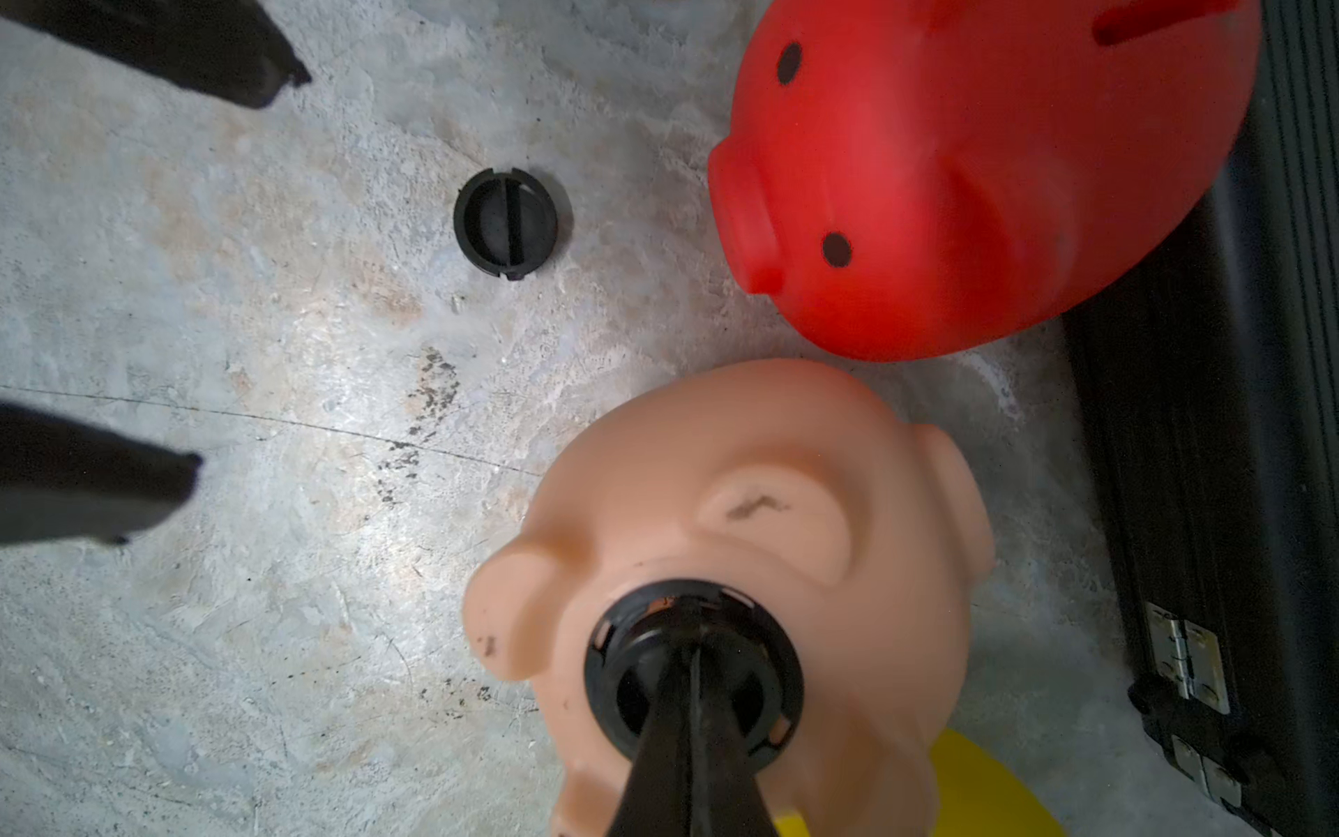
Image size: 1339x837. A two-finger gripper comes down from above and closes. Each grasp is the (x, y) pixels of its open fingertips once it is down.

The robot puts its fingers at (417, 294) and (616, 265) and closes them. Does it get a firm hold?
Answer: No

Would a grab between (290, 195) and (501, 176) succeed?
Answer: No

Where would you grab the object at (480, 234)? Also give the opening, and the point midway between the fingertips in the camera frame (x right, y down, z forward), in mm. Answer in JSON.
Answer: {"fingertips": [[458, 292], [564, 167]], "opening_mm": 57, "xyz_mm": [-62, -62, 171]}

